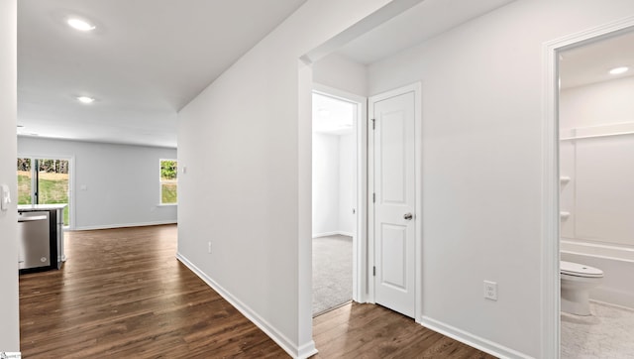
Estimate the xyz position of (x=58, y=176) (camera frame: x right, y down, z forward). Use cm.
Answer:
(-674, -9, 754)

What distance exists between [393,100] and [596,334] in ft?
8.50

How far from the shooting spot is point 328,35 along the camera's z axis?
177cm

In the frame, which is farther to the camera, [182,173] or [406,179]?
[182,173]

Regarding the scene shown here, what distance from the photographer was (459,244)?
2258mm

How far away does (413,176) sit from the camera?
2594 millimetres

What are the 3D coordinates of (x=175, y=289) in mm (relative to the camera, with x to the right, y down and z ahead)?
(-1646, 1277, 3367)

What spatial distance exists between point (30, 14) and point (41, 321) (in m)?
2.49

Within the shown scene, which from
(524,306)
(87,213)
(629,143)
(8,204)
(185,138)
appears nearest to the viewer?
(8,204)

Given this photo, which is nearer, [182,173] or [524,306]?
[524,306]

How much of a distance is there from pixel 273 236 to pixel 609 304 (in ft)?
11.6

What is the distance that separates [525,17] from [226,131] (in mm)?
2681

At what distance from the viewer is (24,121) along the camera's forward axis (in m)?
5.33

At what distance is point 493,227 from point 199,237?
3394mm

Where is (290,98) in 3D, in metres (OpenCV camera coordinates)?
(-0.19, -0.59, 2.10)

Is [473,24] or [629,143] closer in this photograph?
[473,24]

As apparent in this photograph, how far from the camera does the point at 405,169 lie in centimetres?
266

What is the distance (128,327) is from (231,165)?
165 centimetres

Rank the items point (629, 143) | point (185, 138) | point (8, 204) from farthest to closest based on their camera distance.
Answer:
point (185, 138) > point (629, 143) > point (8, 204)

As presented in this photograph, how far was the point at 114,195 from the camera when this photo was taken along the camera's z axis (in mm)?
8195

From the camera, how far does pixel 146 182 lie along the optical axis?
8.66 meters

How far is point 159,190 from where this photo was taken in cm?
892

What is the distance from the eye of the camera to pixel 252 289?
2596 millimetres
